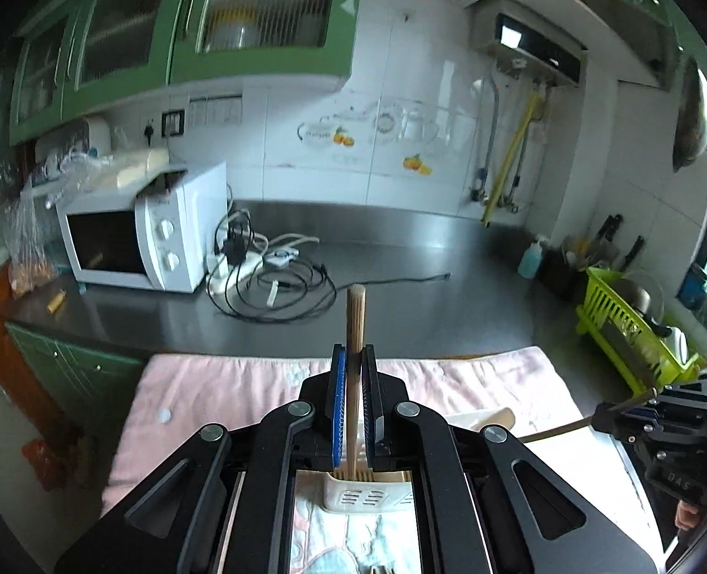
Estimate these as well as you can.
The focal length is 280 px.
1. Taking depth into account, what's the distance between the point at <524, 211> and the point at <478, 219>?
approx. 8.3 in
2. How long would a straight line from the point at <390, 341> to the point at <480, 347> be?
approx. 8.0 in
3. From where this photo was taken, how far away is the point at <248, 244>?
approx. 26.7 in
